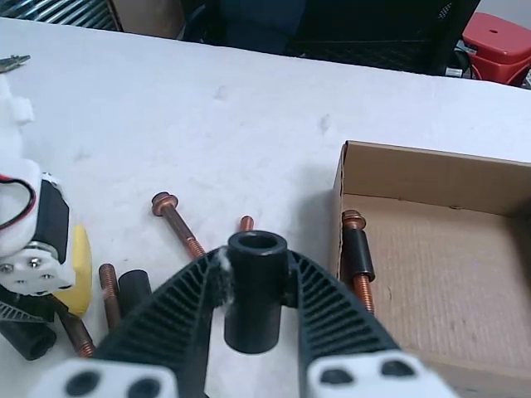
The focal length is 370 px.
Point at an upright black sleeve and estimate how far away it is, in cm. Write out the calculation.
Pixel: (253, 298)
Opposite edges: (256, 353), (261, 231)
Size in the image = √((261 − 256)² + (353 − 231)²) = 122 px
Real size ≈ 4.1 cm
Depth = focal length × real size / size in the image = 370 × 4.1 / 122 = 12.4 cm
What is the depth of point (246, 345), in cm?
12.6
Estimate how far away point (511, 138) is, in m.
0.361
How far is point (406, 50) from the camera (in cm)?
65.6
